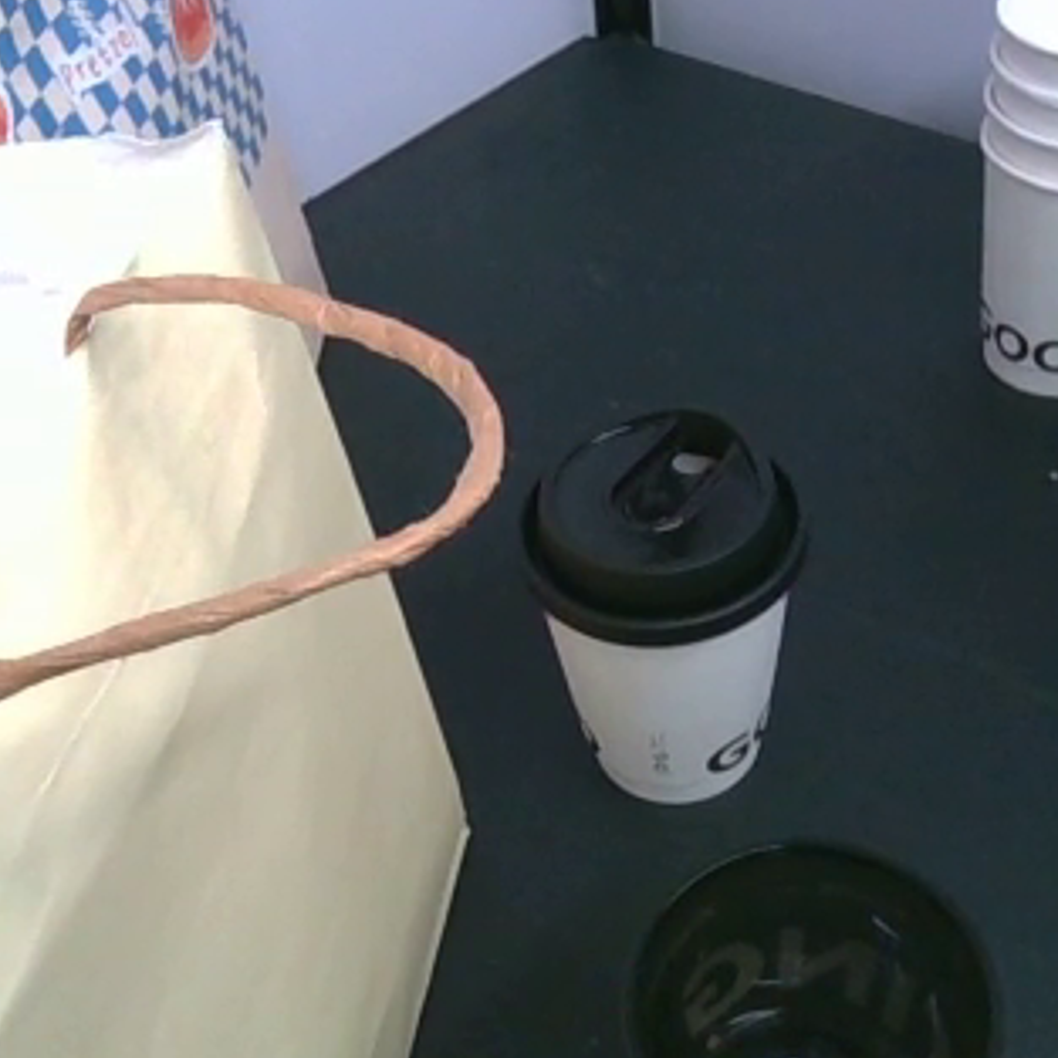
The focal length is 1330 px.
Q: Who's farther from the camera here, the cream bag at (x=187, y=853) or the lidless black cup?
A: the lidless black cup
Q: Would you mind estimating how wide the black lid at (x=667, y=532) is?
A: 8.0 cm
